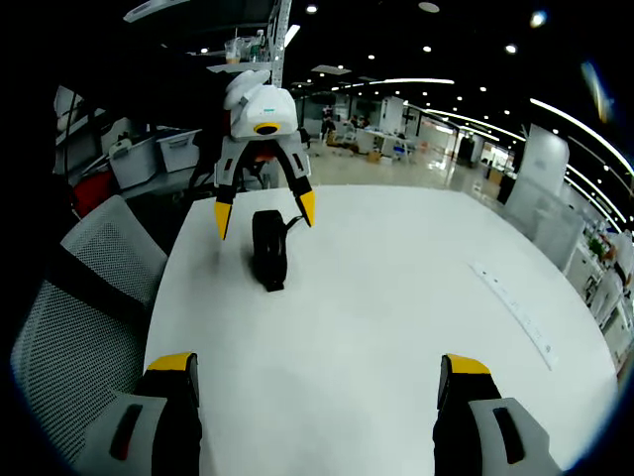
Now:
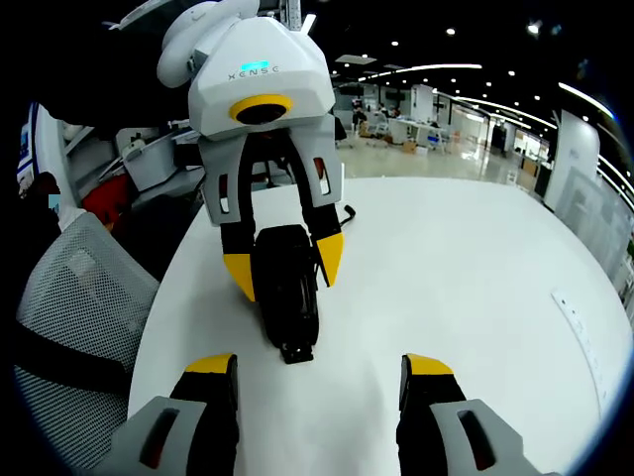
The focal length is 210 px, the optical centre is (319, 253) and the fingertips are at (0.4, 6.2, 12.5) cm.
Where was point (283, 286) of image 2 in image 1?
[270, 246]
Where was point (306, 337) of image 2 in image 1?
[279, 275]
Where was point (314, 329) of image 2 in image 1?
[284, 268]
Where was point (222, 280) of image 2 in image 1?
[218, 248]
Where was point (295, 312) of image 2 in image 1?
[274, 255]
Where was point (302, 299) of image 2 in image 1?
[279, 247]
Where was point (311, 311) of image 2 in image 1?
[283, 254]
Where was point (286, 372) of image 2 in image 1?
[265, 301]
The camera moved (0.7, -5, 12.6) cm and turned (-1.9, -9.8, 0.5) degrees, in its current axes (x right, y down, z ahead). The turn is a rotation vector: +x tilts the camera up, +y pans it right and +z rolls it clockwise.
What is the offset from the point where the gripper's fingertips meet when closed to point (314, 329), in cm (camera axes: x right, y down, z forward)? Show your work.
Same point in image 1: (284, 268)
Lens distortion: small
Without the rotation = (284, 268) rotated by (1.9, 9.8, -0.5) degrees = (320, 261)
Disparity in y = 261 - 329 = -68 px
Pixels from centre = 261 - 253 = 8 px
Depth = (focal length × move down - pixels from centre × move ahead) / disparity = (210 × (-5) - 8 × 12.6) / (-68) = (-1050 - 100.8) / (-68) = -1150.8 / (-68) = 16.9 cm
Right of the camera ≈ -0.4 cm
Down from the camera ≈ 6.5 cm
Offset = (right, down, depth) - fingertips = (-0.4, 6.5, 16.9) - (0.4, 6.2, 12.5) = (-0.8, 0.3, 4.4) cm
Would closing now pinch that exact spot? no
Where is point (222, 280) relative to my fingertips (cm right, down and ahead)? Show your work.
Same point in image 1: (218, 248)
Lens distortion: small
Without the rotation = (218, 248) rotated by (1.9, 9.8, -0.5) degrees = (259, 242)
Disparity in y = 242 - 280 = -38 px
Pixels from centre = 242 - 253 = -11 px
Depth = (focal length × move down - pixels from centre × move ahead) / disparity = (210 × (-5) - (-11) × 12.6) / (-38) = (-1050 - (-138.6)) / (-38) = -911.4 / (-38) = 24.0 cm
Right of the camera ≈ -12.0 cm
Down from the camera ≈ 3.4 cm
Offset = (right, down, depth) - fingertips = (-12.0, 3.4, 24.0) - (0.4, 6.2, 12.5) = (-12.4, -2.8, 11.5) cm
Would closing now pinch that exact spot? no
